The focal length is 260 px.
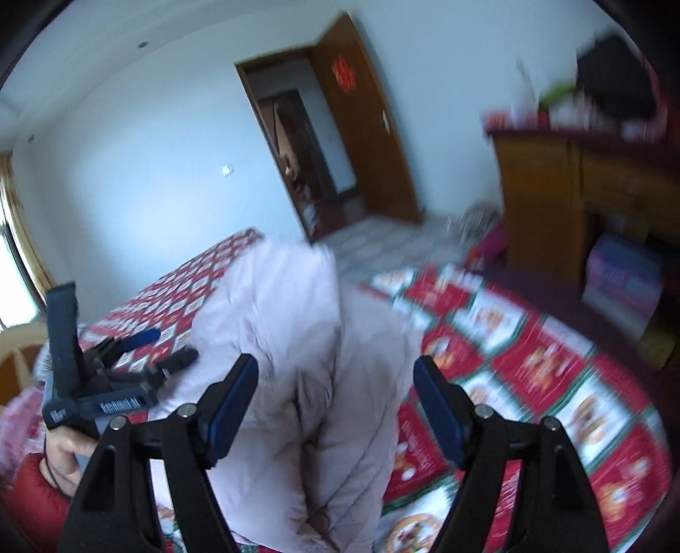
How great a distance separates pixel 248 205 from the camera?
7.283ft

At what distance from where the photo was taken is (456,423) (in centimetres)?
6.8

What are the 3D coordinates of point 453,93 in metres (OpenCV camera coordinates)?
(0.744, -1.157, 1.090)

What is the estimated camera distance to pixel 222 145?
6.345 feet

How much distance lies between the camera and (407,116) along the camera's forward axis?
1.58 m

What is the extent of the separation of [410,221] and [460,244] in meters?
0.75

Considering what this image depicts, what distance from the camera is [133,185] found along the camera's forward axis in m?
1.72

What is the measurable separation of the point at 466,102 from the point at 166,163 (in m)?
2.37

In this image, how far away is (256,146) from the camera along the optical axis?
205.3 cm

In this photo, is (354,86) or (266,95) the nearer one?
(354,86)

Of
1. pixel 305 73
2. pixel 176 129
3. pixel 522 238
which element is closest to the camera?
pixel 522 238

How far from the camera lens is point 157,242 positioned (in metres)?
1.99

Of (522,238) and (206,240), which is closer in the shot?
(522,238)

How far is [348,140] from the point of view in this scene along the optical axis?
2.37 m

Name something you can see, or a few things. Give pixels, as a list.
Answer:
- jacket (289, 340)
- red sleeve (38, 498)

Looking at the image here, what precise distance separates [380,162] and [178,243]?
1977 mm

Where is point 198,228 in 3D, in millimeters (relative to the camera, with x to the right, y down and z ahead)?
(-1192, -539, 2107)

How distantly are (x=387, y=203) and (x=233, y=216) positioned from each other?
1450 millimetres
